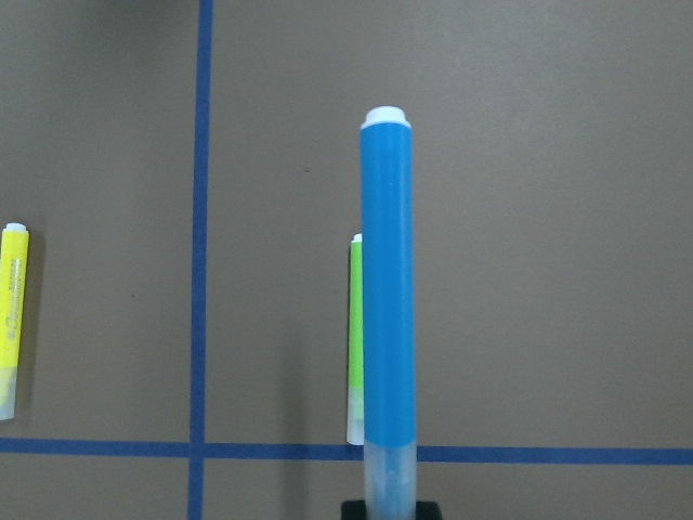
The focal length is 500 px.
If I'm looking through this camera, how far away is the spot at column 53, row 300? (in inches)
13.7 inches
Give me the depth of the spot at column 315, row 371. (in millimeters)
330 millimeters
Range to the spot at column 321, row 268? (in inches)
13.2 inches
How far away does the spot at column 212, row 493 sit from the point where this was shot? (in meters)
0.329 meters
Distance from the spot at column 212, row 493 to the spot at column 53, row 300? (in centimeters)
17.2 centimeters
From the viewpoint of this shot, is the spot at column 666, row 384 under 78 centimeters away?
yes
